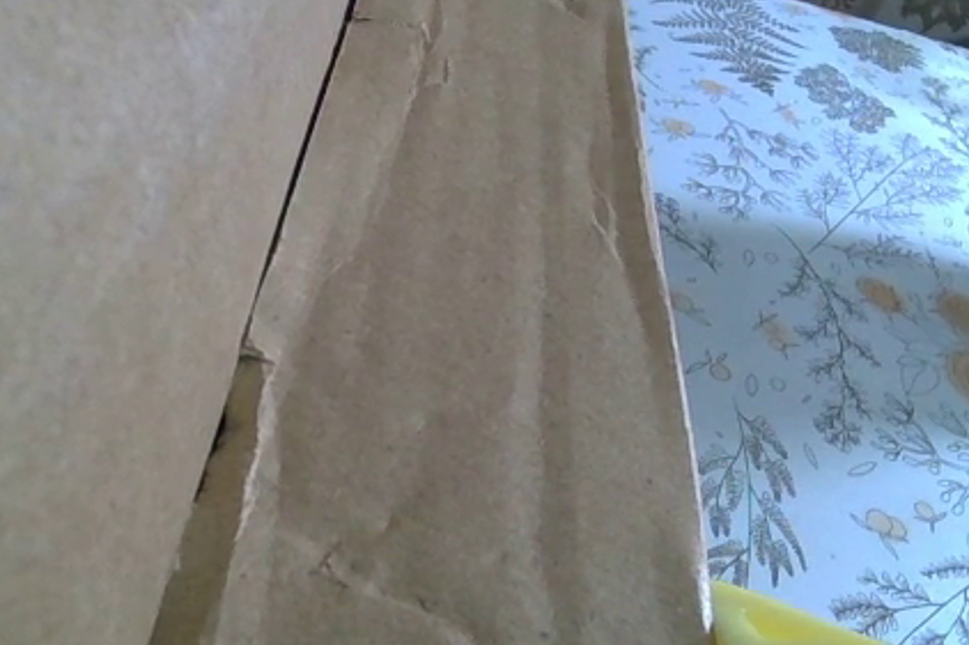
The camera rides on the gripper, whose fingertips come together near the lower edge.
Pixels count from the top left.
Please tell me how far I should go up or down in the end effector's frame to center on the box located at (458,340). Move the gripper 3 cm up.
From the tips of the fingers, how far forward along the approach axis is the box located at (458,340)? Estimated 1 cm.
